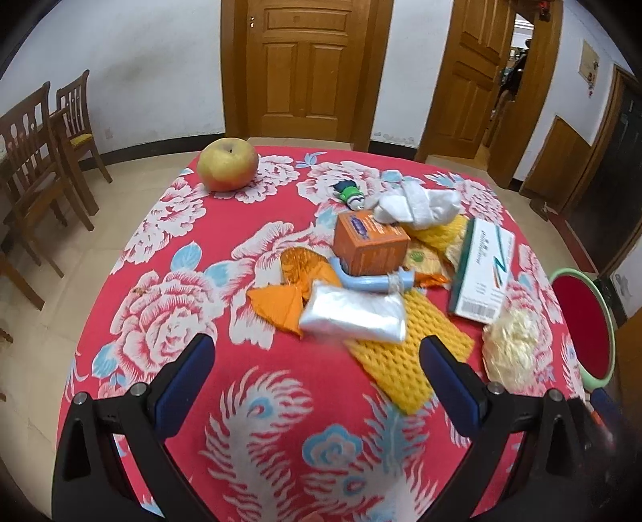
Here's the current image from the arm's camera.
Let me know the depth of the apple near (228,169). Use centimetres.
Approximately 25 cm
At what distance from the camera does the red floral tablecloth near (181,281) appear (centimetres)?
Approximately 20 cm
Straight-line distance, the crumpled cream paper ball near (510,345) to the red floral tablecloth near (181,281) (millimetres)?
Approximately 282 mm
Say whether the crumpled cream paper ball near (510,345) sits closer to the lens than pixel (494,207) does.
Yes
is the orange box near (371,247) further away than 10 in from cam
No
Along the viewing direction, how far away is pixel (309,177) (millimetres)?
Approximately 321 mm
